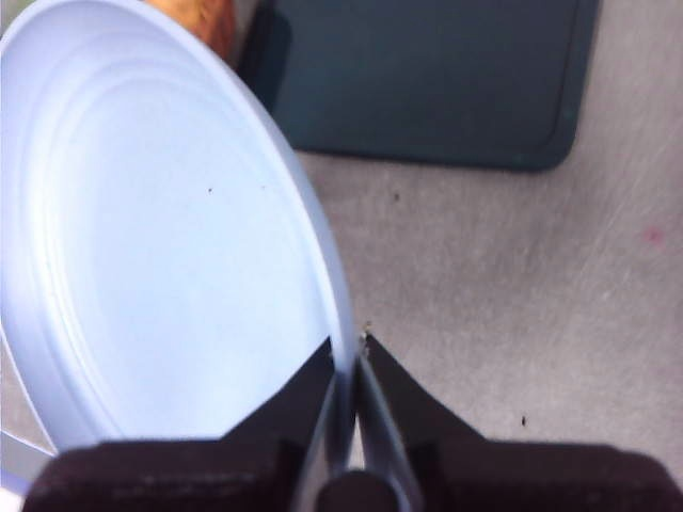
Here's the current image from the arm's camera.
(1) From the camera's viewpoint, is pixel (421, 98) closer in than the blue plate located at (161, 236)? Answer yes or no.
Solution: No
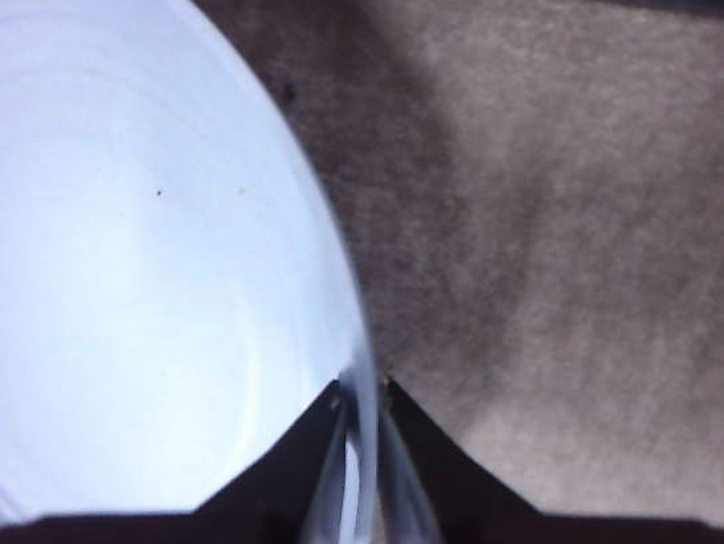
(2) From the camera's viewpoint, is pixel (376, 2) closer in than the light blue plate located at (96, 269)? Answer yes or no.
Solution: Yes
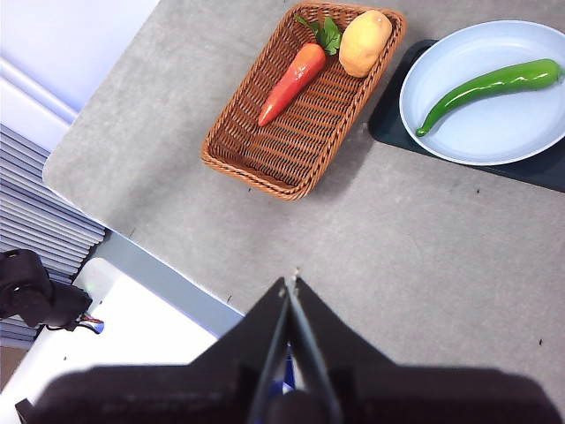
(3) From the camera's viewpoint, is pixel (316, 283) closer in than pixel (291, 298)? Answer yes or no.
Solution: No
